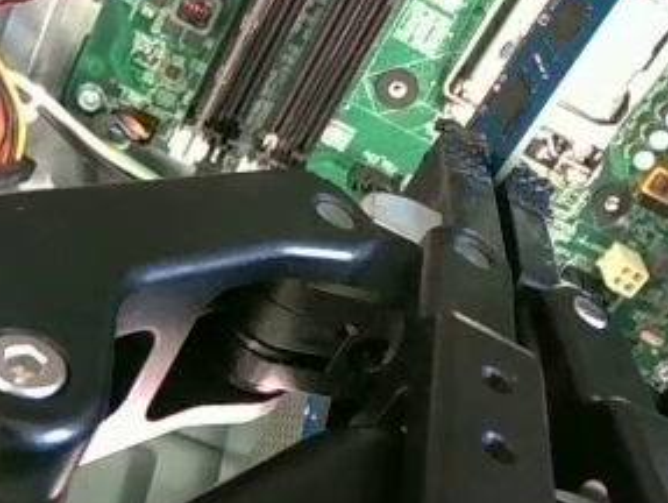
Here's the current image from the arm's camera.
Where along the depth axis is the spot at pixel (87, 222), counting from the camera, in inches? 3.7
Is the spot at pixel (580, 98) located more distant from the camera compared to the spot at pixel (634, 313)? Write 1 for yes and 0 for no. 0
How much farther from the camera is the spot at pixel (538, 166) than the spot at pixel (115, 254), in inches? 6.9
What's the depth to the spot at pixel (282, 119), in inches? 10.2
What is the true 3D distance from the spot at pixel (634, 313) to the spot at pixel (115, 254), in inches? 9.3
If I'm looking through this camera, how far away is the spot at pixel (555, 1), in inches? 7.3
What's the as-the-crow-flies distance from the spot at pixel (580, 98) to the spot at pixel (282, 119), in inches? 3.3
